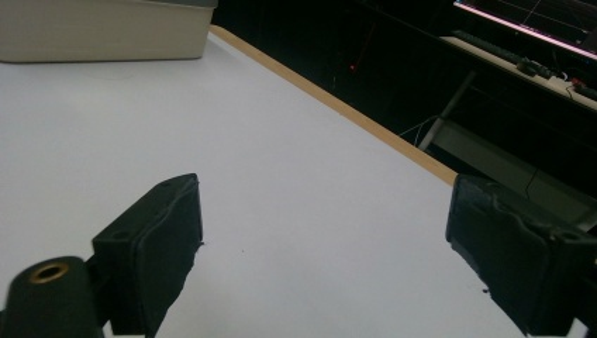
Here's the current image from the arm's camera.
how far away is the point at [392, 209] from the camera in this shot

Estimated at 30.8 centimetres.

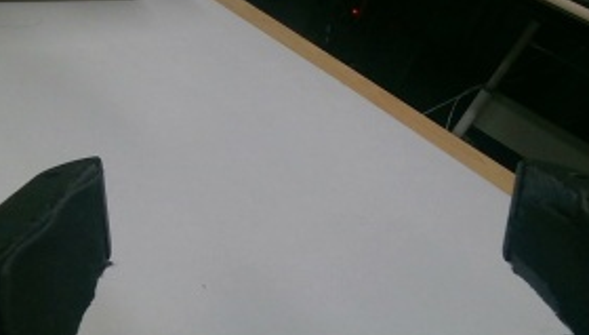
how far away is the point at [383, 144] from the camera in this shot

Estimated at 39.1 centimetres.

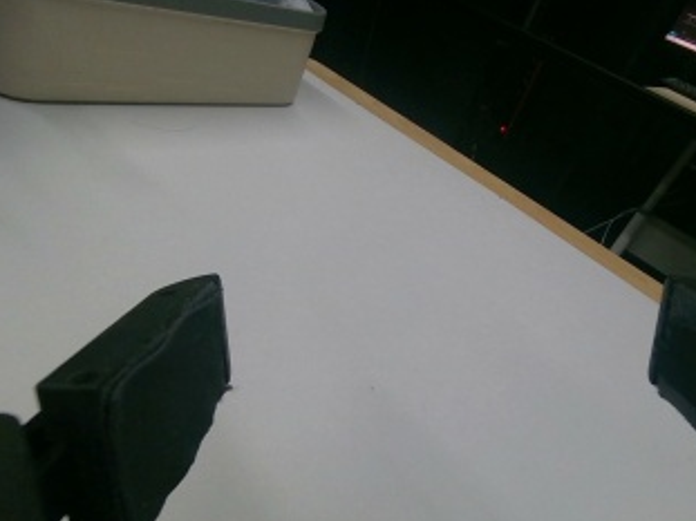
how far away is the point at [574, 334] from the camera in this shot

Estimated at 30.8 centimetres.

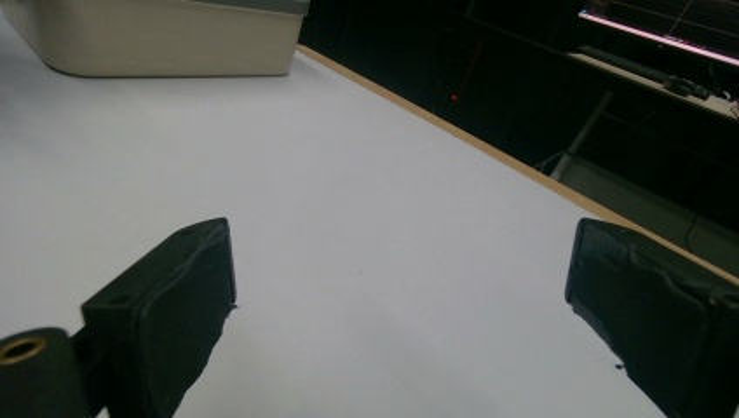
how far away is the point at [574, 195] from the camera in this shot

Estimated at 47.5 centimetres.

